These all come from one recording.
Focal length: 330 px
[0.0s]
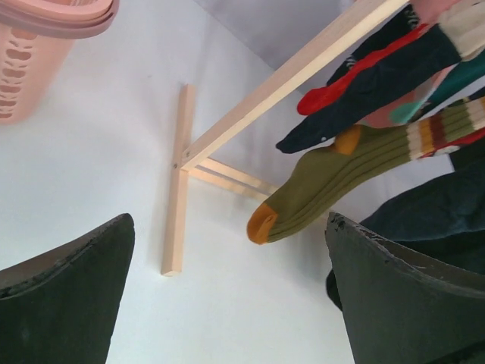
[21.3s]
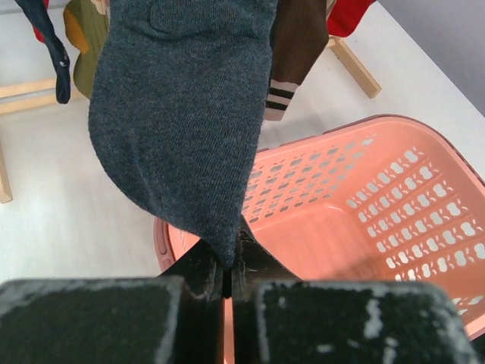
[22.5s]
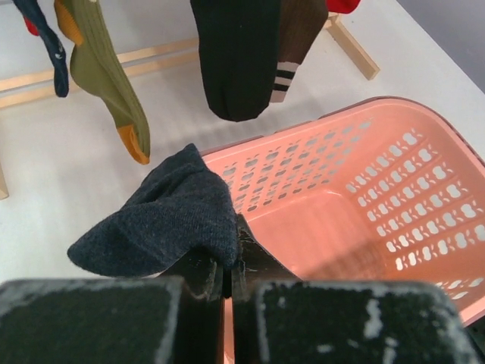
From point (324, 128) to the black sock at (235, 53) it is 10.6 cm.
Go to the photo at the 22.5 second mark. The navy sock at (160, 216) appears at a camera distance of 11.5 cm.
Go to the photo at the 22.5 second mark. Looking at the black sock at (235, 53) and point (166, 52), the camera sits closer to the black sock at (235, 53).
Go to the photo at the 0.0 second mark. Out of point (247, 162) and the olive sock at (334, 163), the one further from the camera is point (247, 162).
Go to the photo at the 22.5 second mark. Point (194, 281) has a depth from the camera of 7.5 cm.
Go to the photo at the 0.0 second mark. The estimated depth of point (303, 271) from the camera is 50.2 cm.
